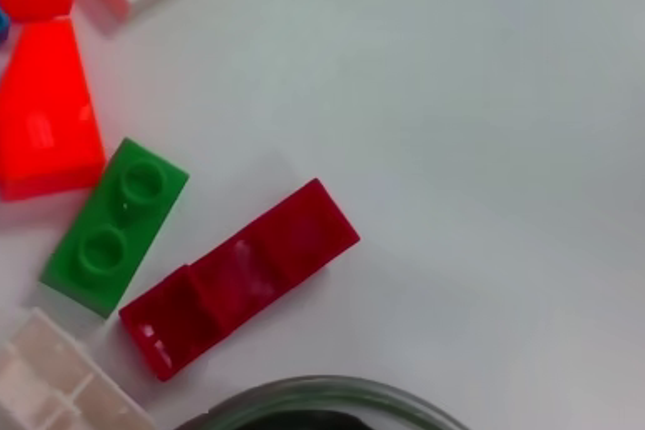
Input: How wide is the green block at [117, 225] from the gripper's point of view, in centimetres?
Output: 1.5 centimetres
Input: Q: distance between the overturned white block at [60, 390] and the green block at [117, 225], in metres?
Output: 0.031 metres
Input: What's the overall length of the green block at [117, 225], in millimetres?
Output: 31 millimetres
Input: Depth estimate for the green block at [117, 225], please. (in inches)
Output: 7.7 inches
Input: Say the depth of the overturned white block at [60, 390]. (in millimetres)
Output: 181 millimetres
